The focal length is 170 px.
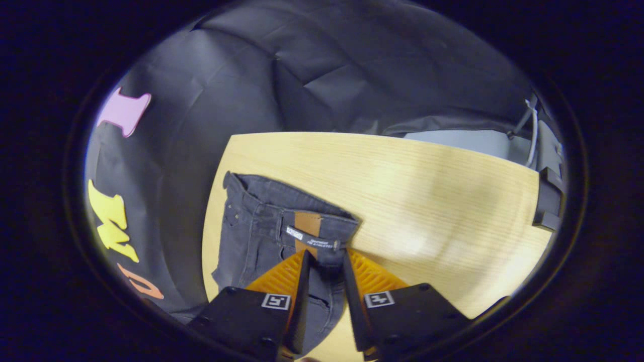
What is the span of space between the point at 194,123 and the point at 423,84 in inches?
37.39

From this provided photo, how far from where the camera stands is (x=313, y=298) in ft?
0.430

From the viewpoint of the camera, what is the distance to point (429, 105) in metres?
0.629

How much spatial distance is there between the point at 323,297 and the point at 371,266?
7.6 centimetres

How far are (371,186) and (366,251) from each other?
78 millimetres

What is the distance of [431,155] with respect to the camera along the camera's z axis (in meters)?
0.132

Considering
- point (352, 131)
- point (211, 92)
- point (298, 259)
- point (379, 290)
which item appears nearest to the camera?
point (379, 290)

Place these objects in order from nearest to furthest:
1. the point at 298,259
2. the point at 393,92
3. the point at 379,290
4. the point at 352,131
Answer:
the point at 379,290 → the point at 298,259 → the point at 393,92 → the point at 352,131

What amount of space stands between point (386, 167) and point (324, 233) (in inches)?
3.96

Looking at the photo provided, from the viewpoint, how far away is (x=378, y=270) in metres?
0.095

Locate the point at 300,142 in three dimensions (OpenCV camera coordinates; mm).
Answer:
(-38, -83, 261)

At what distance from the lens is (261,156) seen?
324 millimetres

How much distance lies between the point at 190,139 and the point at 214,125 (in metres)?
0.104

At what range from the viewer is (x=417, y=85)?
0.514 meters

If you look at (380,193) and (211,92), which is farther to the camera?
(211,92)

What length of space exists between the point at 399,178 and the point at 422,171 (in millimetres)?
25

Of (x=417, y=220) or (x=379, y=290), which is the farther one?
(x=417, y=220)

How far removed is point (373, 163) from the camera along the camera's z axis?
0.576ft

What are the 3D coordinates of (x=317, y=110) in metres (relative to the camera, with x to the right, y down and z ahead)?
(-0.029, -0.431, 0.738)

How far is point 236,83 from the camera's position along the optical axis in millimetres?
406

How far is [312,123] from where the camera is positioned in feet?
2.444

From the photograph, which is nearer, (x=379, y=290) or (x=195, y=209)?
(x=379, y=290)

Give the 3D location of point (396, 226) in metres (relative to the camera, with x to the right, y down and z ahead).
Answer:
(0.070, 0.045, 0.140)
